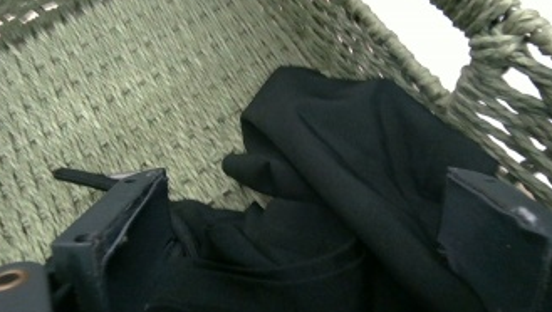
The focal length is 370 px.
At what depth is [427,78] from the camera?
0.170m

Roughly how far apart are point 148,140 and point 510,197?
0.619 ft

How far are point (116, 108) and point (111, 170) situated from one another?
4.2cm

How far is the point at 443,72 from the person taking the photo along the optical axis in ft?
0.736

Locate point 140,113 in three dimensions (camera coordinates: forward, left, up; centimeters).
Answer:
(22.4, 8.3, 2.6)

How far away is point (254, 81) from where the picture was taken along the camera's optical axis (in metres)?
0.228

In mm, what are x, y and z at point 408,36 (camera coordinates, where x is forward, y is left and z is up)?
(236, -86, 78)

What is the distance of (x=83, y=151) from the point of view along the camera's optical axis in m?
0.215

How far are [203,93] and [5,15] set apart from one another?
0.505 feet

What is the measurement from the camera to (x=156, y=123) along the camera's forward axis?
0.221 meters

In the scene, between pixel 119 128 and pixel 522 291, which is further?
pixel 119 128

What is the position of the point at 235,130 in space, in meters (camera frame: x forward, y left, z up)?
(0.216, 0.024, 0.015)

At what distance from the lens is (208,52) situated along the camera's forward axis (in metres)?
0.240

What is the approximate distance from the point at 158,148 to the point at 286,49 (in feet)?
0.335

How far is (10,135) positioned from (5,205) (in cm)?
4.5

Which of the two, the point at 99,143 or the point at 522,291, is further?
the point at 99,143

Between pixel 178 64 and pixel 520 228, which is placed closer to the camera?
pixel 520 228

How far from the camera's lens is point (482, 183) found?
8.4cm

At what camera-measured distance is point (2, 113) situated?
22.8cm

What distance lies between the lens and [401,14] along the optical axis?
243mm

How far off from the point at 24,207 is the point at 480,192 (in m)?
0.225
